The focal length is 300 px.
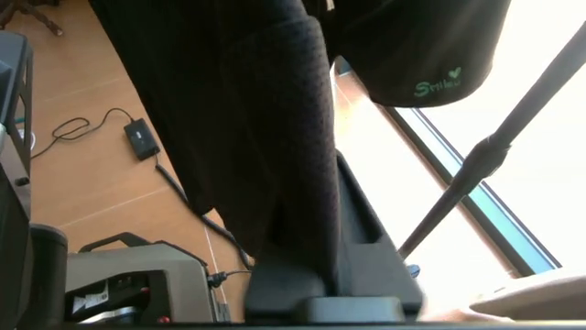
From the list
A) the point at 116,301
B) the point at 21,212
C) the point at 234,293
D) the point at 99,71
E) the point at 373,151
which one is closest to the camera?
the point at 21,212

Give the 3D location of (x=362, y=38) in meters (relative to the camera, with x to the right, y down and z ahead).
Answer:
(0.123, -0.223, 0.513)

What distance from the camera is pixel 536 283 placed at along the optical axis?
727 millimetres

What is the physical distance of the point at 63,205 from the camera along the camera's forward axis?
1.214 meters

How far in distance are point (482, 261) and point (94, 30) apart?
2470 mm

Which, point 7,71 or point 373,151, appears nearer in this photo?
point 7,71

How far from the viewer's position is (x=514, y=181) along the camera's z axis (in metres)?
1.115

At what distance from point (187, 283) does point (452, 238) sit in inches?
35.67

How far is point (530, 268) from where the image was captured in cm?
95.3

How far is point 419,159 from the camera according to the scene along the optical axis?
1.240 m

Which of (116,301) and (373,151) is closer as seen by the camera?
(116,301)

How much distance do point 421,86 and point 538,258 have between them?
0.843 meters

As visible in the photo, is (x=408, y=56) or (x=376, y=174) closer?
(x=408, y=56)

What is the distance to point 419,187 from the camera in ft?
3.844

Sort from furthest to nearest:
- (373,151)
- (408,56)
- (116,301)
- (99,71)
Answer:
1. (99,71)
2. (373,151)
3. (116,301)
4. (408,56)

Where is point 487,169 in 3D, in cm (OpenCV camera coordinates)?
(21.0, 0.3, 31.2)

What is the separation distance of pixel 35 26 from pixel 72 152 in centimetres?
128.1

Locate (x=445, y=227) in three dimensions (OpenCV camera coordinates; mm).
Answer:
(567, 228, 1080)

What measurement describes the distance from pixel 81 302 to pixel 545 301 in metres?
1.196

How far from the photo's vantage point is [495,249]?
103.3cm

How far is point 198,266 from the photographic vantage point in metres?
0.807

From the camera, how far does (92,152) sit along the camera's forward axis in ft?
4.467

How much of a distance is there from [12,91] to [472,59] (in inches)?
28.40
